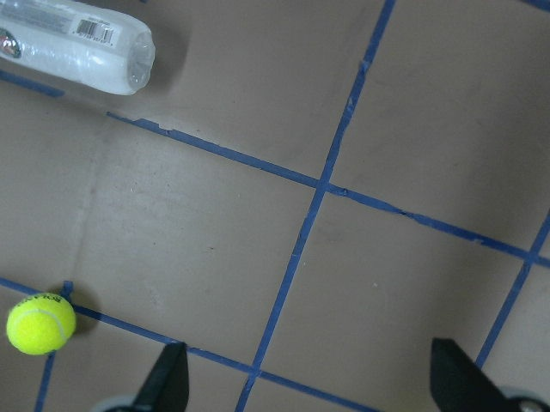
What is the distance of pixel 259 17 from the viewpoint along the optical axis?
0.406 m

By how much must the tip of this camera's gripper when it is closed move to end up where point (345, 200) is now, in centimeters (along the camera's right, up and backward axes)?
(6.0, 6.3, -27.1)

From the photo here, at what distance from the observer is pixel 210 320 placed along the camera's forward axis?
0.468 m

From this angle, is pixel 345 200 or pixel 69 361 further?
pixel 69 361

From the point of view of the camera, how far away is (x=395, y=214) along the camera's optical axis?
1.407ft

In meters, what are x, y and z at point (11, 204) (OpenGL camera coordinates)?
(-0.315, -0.002, -0.464)

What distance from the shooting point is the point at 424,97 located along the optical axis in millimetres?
406

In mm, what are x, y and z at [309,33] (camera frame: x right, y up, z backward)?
(30, 174, -404)

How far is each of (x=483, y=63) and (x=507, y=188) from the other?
0.430 feet

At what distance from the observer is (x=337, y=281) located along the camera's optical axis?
0.448m

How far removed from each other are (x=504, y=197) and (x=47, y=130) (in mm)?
504

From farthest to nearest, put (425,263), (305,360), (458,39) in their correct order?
(305,360) > (425,263) > (458,39)

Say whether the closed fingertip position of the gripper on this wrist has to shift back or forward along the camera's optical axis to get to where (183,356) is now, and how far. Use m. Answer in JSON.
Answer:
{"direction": "back", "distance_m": 0.022}

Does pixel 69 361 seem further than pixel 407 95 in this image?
Yes

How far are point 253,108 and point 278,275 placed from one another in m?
0.188

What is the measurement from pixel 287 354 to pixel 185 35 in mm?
374

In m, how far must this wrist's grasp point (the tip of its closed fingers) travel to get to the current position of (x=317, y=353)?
0.328

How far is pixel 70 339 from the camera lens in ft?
1.602

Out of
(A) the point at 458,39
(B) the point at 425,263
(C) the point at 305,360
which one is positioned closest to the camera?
(A) the point at 458,39

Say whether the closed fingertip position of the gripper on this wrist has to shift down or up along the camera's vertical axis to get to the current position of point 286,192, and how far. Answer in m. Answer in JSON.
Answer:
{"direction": "up", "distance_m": 0.072}

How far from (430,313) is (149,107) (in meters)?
0.386

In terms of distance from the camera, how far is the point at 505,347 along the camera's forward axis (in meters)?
0.445

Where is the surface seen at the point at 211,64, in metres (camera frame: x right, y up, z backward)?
(-0.072, 0.146, -0.418)

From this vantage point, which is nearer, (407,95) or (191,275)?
(407,95)

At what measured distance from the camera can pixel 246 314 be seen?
46.3 cm

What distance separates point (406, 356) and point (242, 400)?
20.3cm

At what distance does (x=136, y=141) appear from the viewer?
43.8cm
